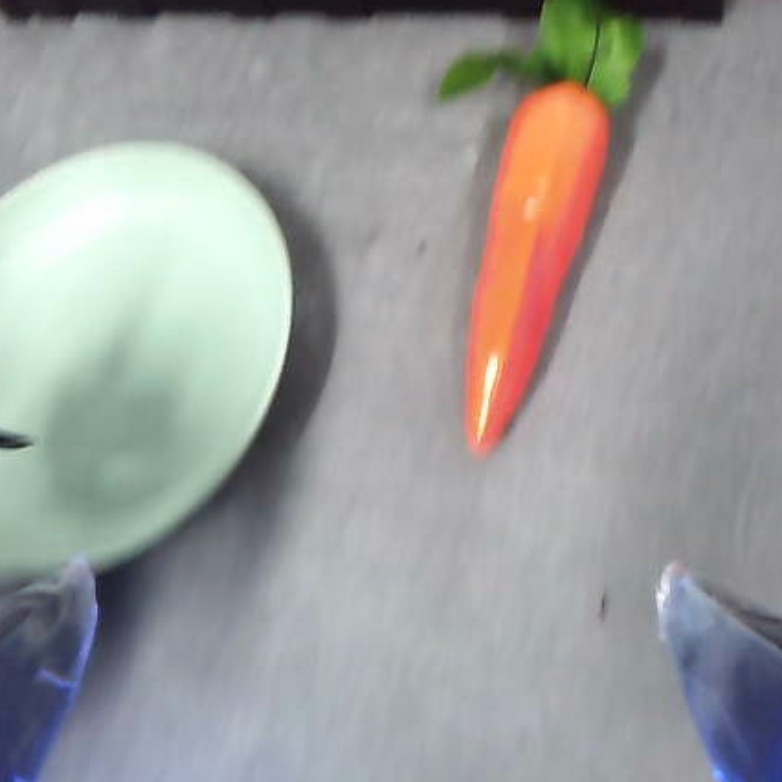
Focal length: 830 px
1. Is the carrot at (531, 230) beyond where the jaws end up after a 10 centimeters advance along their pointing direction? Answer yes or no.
Yes.
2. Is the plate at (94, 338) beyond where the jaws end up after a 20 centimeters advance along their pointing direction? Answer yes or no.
Yes.
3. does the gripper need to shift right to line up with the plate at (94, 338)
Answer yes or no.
No.
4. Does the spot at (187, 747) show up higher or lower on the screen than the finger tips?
Lower.
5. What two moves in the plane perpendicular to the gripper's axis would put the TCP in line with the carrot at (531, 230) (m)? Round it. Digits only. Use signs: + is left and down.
-0.06, -0.03
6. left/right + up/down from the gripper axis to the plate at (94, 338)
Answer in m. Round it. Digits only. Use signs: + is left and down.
0.14, 0.03
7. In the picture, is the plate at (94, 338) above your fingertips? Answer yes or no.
Yes.
